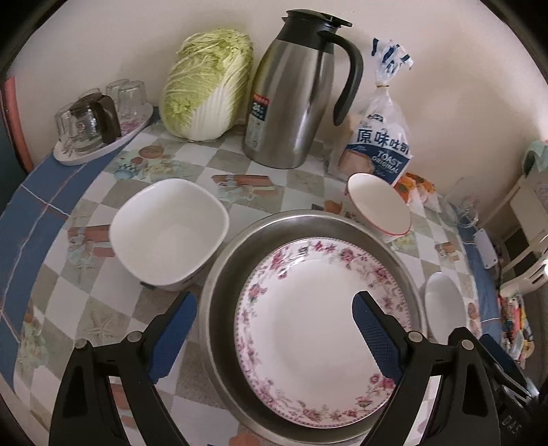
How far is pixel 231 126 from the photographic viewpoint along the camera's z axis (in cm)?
35.1

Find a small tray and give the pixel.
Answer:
(77, 158)

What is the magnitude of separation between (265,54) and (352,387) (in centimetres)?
42.6

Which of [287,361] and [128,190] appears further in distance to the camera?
[128,190]

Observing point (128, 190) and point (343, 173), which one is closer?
point (128, 190)

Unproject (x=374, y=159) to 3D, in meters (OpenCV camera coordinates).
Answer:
(0.173, -0.129, 0.313)

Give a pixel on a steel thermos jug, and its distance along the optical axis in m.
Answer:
(295, 93), 0.250 m

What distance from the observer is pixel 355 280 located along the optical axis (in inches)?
8.55

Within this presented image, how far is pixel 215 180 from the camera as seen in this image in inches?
11.95

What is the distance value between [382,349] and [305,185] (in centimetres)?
30.0

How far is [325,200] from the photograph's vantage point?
12.99 inches

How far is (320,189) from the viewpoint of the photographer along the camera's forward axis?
345 mm

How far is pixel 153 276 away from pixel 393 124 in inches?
14.88

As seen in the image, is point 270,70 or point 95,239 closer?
point 95,239

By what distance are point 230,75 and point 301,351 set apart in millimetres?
364

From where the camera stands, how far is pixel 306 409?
0.125m

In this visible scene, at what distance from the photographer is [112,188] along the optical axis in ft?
0.825

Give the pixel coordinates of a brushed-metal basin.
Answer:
(223,274)

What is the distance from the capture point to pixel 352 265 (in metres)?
0.219

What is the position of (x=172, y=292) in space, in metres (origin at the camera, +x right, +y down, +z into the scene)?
(-0.107, 0.061, 0.201)
